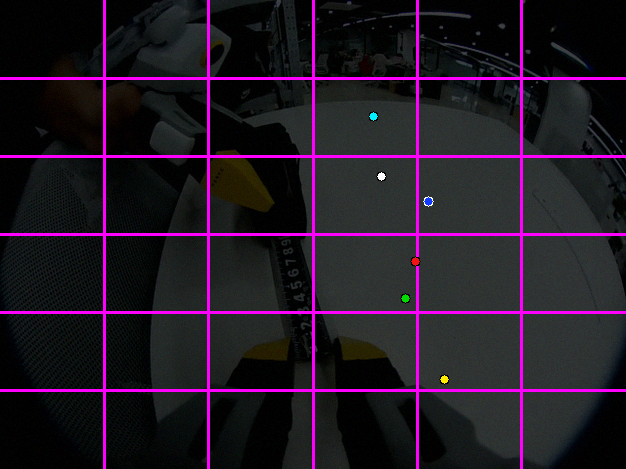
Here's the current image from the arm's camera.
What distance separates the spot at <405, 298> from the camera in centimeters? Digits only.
13.9
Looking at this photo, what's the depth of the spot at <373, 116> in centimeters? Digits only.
37.3
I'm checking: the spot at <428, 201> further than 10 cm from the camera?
yes
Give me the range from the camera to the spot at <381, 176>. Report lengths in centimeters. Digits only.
23.0
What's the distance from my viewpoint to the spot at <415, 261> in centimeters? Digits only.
15.7
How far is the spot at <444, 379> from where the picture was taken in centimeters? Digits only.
9.7
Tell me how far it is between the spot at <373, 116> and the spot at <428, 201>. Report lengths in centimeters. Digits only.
28.6
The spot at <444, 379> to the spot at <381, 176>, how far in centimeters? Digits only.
21.8
